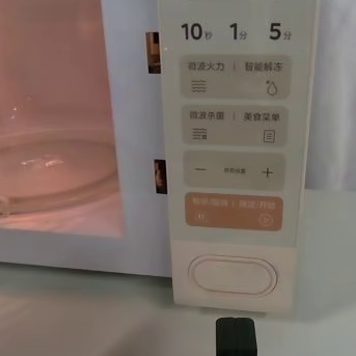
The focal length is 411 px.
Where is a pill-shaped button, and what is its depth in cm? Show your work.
Pixel: (235, 276)
Edges: (189, 272), (276, 278)
Apparent size = sqrt((276 - 189)**2 + (278 - 272)**2) = 87 px
Physical size ~ 5.6 cm
Depth = focal length * physical size / apparent size = 411 * 5.6 / 87 = 26.5 cm
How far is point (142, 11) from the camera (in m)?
0.209
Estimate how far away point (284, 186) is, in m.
0.235
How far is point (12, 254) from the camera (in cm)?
32.2
